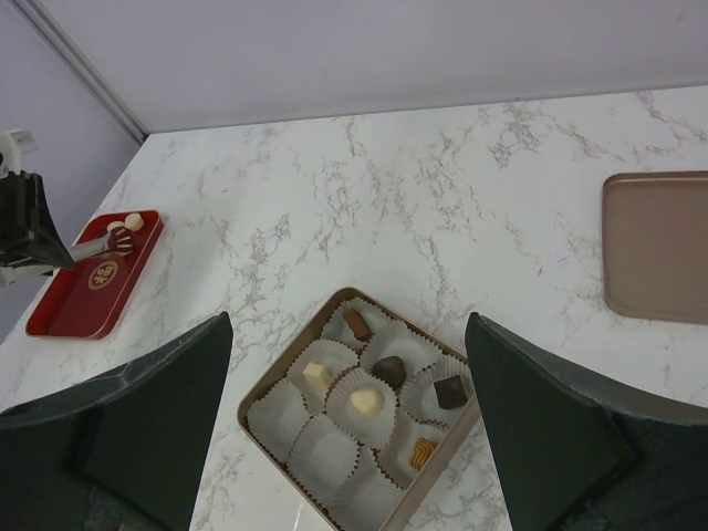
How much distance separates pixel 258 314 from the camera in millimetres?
562

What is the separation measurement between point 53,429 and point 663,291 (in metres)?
0.503

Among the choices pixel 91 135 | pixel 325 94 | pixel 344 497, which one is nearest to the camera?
pixel 344 497

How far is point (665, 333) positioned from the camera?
402 mm

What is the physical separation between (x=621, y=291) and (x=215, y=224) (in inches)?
22.20

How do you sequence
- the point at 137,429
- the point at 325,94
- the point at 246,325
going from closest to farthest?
the point at 137,429 < the point at 246,325 < the point at 325,94

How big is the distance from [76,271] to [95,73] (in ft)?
1.347

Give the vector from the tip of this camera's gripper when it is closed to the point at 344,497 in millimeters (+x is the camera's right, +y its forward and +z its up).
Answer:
(-5, 235, -185)

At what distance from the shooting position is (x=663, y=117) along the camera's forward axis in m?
0.542

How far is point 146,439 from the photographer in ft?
0.293

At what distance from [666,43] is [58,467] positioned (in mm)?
727

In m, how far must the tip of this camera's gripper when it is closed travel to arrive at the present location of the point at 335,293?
0.323

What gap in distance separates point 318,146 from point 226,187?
17.2 cm

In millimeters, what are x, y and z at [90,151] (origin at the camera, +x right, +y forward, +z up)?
(-534, 874, 236)

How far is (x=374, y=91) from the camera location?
28.29 inches

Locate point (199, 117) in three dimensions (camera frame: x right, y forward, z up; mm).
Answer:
(-312, 880, 304)

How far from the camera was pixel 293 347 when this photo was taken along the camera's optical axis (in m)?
0.463

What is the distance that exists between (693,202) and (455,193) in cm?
26.0

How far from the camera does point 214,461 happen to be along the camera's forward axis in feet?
1.536

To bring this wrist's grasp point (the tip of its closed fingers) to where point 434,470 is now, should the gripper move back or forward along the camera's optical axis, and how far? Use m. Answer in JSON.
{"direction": "forward", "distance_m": 0.222}

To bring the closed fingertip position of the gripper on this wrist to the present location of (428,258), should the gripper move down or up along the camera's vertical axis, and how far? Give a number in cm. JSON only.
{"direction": "up", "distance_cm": 3.1}

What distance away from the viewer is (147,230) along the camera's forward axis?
73.0 centimetres

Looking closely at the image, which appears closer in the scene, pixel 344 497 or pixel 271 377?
pixel 344 497

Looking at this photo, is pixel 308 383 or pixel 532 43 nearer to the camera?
pixel 308 383

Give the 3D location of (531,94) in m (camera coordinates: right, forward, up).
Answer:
(0.272, 0.649, 0.260)

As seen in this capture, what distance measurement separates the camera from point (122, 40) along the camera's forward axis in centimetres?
76.6

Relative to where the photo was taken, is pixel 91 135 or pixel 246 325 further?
pixel 91 135
